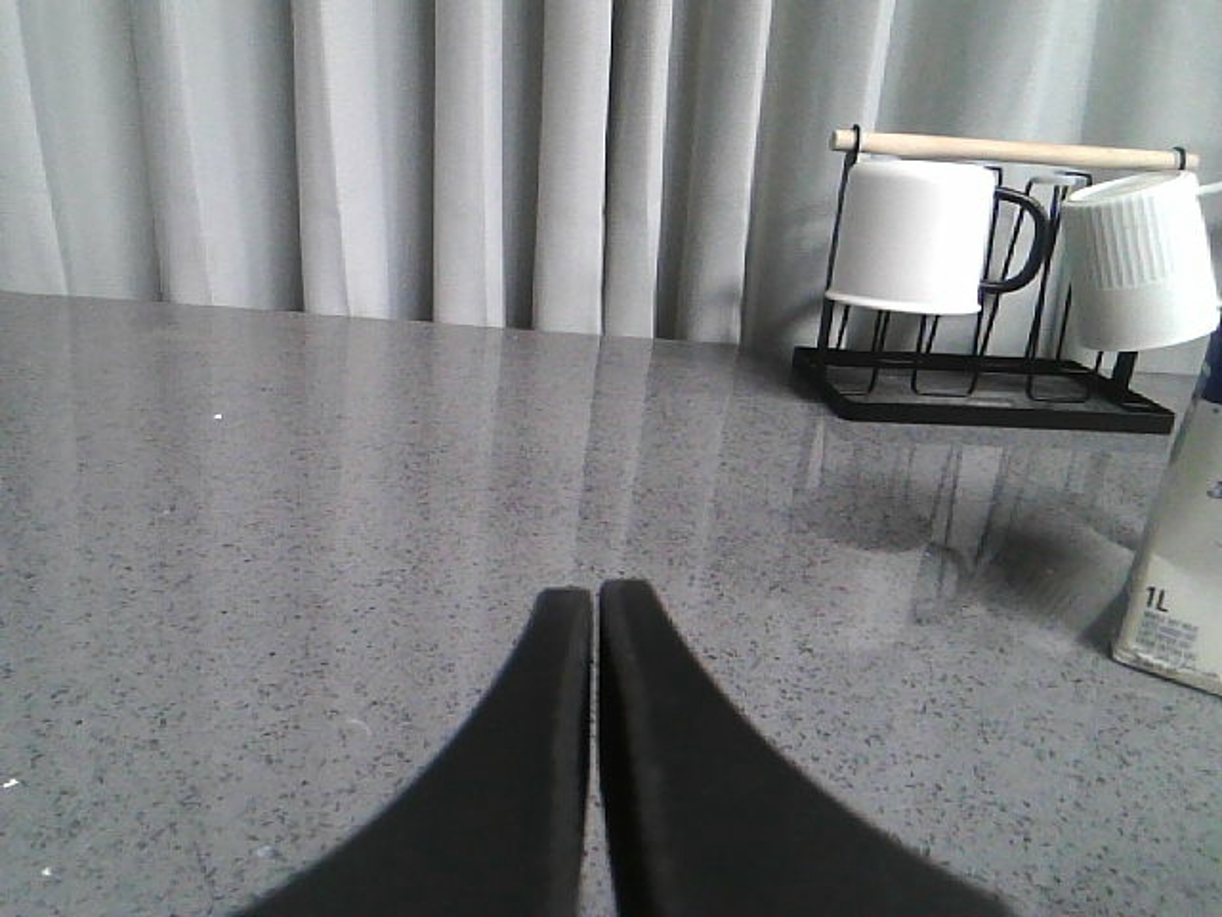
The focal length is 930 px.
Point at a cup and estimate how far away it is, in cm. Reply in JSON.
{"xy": [913, 218], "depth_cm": 56.6}
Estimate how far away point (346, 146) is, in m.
0.748
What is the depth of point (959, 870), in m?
0.258
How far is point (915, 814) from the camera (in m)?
0.277
